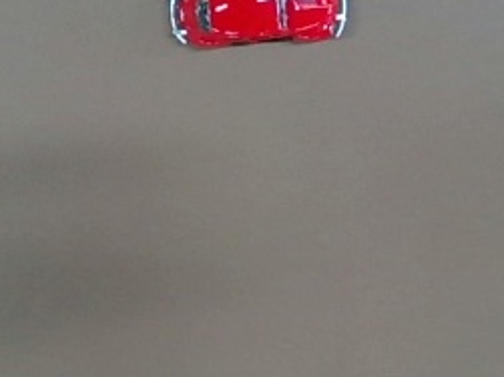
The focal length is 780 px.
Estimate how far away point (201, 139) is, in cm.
56.0
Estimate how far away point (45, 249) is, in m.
0.588
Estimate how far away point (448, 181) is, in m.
0.558
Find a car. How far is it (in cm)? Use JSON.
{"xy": [298, 7], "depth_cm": 51.7}
